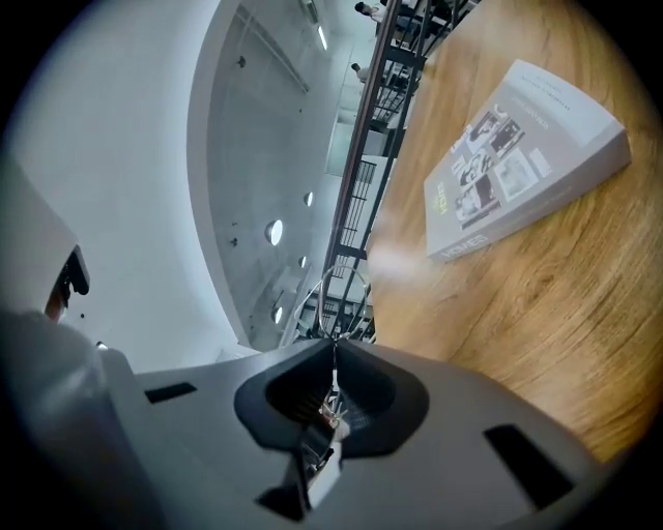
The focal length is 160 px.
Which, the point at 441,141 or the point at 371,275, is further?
the point at 371,275

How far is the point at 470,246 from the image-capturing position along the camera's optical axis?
0.166m

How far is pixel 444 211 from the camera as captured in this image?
199mm

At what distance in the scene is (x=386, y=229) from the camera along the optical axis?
0.579 m

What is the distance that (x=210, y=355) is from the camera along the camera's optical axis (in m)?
1.967

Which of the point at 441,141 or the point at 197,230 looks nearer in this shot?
the point at 441,141

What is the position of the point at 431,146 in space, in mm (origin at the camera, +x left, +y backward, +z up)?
(-253, -315, 309)

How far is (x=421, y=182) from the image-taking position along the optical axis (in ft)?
1.172

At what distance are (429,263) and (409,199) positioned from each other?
24.1cm

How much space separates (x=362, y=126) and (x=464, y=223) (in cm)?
84.1

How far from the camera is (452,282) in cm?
20.3

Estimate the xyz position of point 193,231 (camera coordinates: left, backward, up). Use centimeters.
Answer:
(125.8, -110.4, 29.3)

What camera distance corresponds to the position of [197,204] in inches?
39.87

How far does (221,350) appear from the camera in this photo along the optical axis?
6.709 ft

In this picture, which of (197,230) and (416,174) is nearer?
(416,174)

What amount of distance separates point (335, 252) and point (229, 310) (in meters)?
1.756

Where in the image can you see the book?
(518, 156)

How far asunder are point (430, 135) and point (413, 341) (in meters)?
0.519
